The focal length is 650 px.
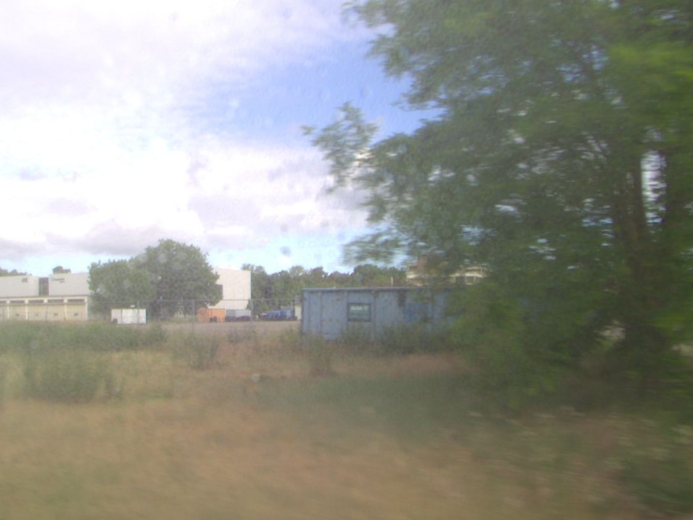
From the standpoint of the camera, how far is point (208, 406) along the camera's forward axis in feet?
29.1

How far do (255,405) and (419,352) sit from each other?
20.7ft

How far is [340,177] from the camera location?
8.95m

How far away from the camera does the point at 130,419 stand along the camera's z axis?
8.04 meters

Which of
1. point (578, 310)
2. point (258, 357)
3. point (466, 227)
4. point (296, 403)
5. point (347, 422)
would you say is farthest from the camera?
point (258, 357)

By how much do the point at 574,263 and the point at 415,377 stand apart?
12.1ft

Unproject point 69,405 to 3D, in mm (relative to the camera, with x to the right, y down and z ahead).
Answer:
(-4157, 2092, 9247)

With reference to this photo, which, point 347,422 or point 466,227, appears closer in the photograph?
point 466,227

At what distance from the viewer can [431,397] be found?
858 cm

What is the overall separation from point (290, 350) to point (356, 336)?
1.74 meters

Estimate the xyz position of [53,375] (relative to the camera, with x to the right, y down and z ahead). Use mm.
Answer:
(-4564, 1727, 9569)

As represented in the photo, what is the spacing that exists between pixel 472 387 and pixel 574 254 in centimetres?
272

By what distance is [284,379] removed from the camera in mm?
11712

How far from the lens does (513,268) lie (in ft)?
21.2

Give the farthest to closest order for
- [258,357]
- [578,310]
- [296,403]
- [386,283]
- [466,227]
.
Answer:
[386,283] → [258,357] → [296,403] → [466,227] → [578,310]

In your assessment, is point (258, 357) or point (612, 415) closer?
point (612, 415)

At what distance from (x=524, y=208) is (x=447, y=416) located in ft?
7.70

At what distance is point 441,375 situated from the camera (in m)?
9.41

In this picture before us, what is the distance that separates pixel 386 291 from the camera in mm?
17706

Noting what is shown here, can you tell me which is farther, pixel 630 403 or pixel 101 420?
pixel 101 420

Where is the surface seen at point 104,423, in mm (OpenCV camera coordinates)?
(-2986, 1937, 7645)

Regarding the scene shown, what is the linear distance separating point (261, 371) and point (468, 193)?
741cm

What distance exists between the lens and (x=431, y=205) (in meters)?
7.33
